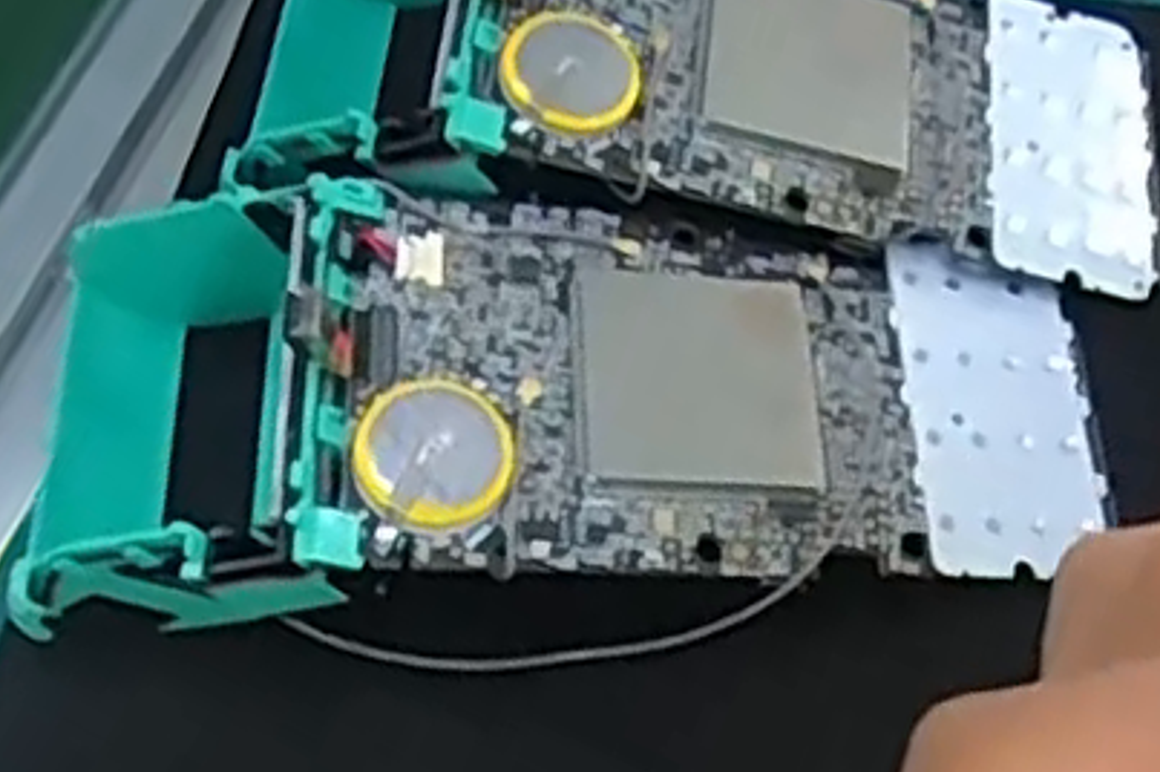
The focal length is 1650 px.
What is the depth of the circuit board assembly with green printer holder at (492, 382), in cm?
27.7
